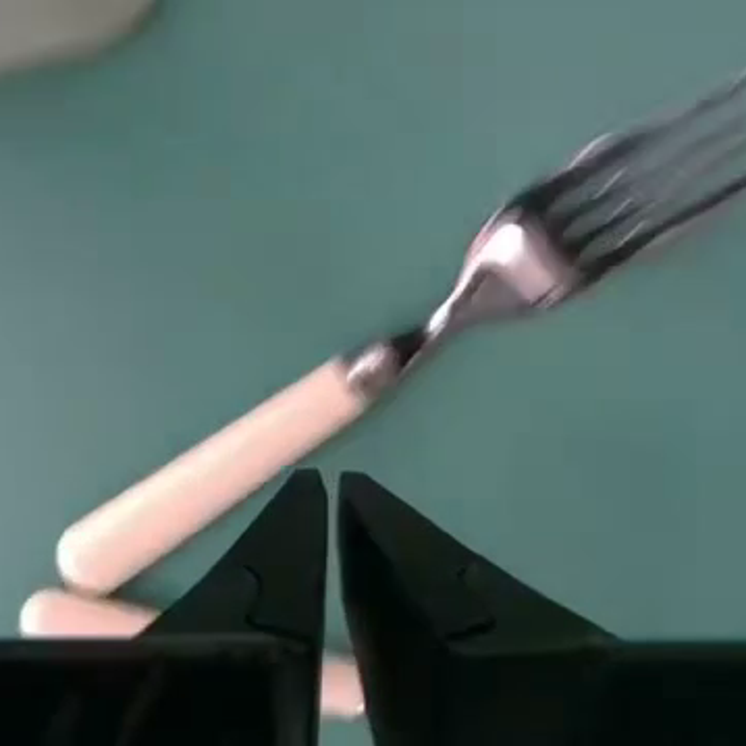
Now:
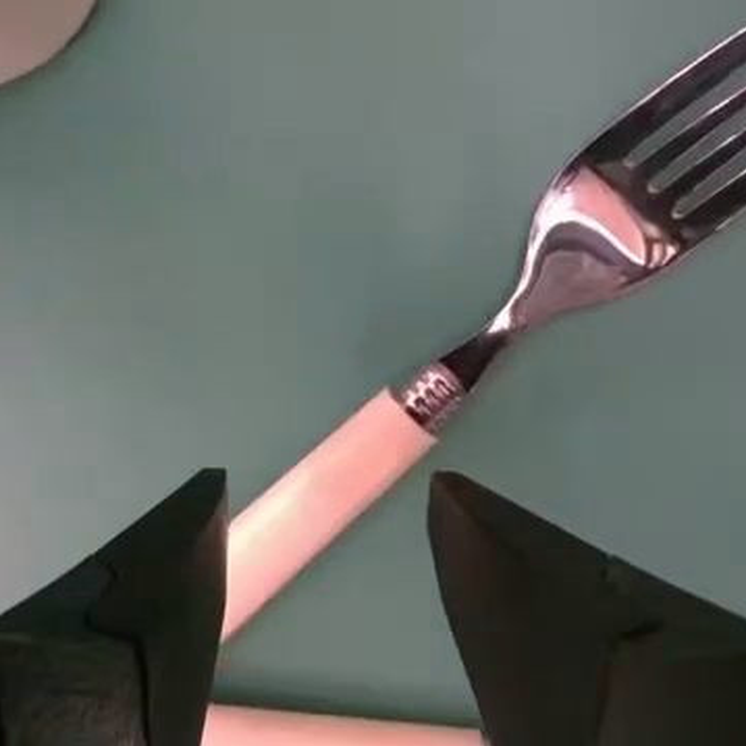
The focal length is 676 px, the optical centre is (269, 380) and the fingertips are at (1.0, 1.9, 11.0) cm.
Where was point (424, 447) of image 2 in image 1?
[360, 408]
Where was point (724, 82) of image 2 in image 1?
[628, 156]
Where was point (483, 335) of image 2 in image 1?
[422, 325]
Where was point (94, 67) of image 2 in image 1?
[142, 55]
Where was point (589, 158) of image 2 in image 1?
[522, 204]
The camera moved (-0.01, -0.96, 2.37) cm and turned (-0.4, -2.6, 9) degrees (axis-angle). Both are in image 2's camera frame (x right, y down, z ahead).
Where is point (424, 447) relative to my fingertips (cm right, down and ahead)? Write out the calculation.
Match in image 1: (360, 408)
Lens distortion: small
Corrected for the turn = (360, 408) rotated by (0.4, 2.6, -9) degrees = (394, 386)
Shift in y = 386 - 447 = -61 px
Pixels from centre = 386 - 380 = 6 px
Depth = (focal length * move down - pixels from centre * move ahead) / shift = (676 * (-0.96) - 6 * 2.37) / (-61) = (-648.96 - 14.22) / (-61) = -663.18 / (-61) = 10.9 cm
Right of the camera = (x - centre x) * depth / focal length = (424 - 269) * 10.9 / 676 = 2.5 cm
Down from the camera = (y - centre y) * depth / focal length = (447 - 380) * 10.9 / 676 = 1.1 cm
Offset = (right, down, depth) - fingertips = (2.5, 1.1, 10.9) - (1.0, 1.9, 11.0) = (1.5, -0.8, -0.1) cm
Would the fingertips close on that exact spot? yes
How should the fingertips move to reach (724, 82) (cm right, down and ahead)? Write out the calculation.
Match in image 1: (628, 156)
Lens distortion: small
Corrected for the turn = (628, 156) rotated by (0.4, 2.6, -9) degrees = (628, 88)
Shift in x = 628 - 724 = -96 px
Pixels from centre = 628 - 269 = 359 px
Depth = (focal length * move right - pixels from centre * move ahead) / shift = (676 * (-0.01) - 359 * 2.37) / (-96) = (-6.76 - 850.83) / (-96) = -857.59 / (-96) = 8.9 cm
Right of the camera = (x - centre x) * depth / focal length = (724 - 269) * 8.9 / 676 = 6.0 cm
Down from the camera = (y - centre y) * depth / focal length = (82 - 380) * 8.9 / 676 = -3.9 cm
Offset = (right, down, depth) - fingertips = (6.0, -3.9, 8.9) - (1.0, 1.9, 11.0) = (5.0, -5.8, -2.1) cm
Would the fingertips close on that exact spot? no
